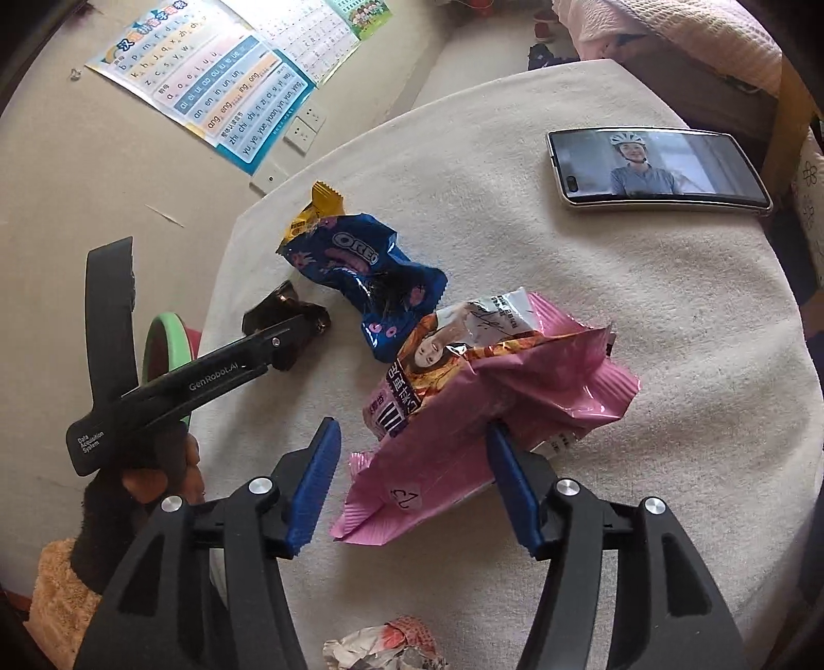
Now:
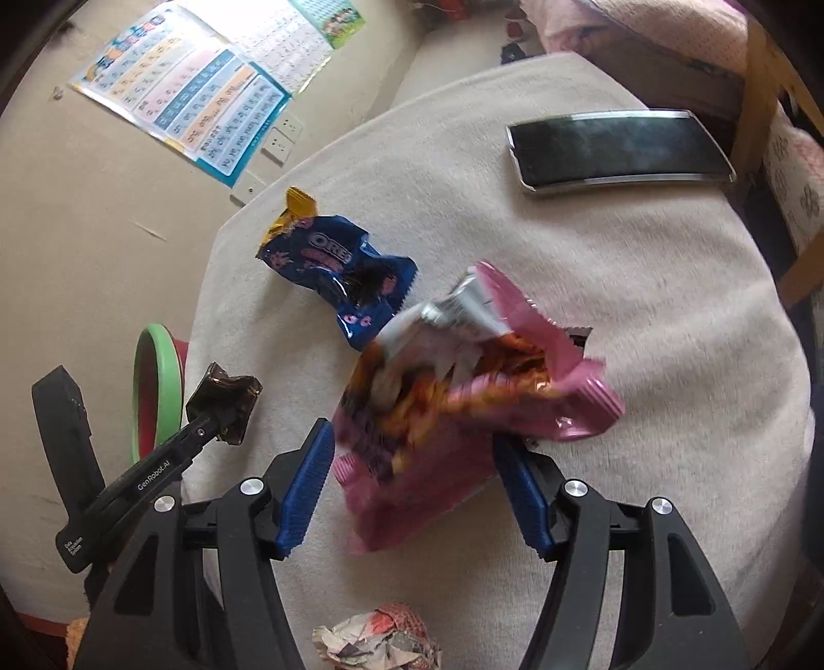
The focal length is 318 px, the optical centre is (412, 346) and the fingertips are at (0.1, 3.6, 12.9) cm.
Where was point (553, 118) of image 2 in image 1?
[594, 128]
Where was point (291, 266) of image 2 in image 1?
[314, 266]
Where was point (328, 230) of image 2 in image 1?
[354, 229]
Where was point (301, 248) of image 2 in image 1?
[324, 247]
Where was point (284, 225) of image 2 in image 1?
[307, 222]
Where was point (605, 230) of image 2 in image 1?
[645, 253]
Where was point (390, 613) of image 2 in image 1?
[401, 628]
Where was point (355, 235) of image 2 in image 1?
[383, 235]
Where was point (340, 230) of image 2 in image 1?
[367, 229]
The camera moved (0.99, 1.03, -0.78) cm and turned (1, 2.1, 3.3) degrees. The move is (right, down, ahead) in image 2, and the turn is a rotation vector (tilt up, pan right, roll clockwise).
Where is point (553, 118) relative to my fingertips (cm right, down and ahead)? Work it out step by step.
Same point in image 1: (594, 128)
Lens distortion: too large to triangulate
Depth by eye ~ 17.0 cm
Right of the camera ~ 10.3 cm
Down from the camera ~ -16.7 cm
Offset = (right, down, depth) - fingertips = (10.3, -16.7, 17.0) - (0.1, 3.6, 12.9) = (10.2, -20.3, 4.1) cm
Between the fingers? no
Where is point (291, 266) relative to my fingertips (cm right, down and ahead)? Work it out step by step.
Same point in image 1: (314, 266)
Lens distortion: too large to triangulate
Depth by eye ~ 21.2 cm
Right of the camera ~ -8.7 cm
Down from the camera ~ -5.8 cm
Offset = (right, down, depth) - fingertips = (-8.7, -5.8, 21.2) - (0.1, 3.6, 12.9) = (-8.8, -9.4, 8.3) cm
Between the fingers? no
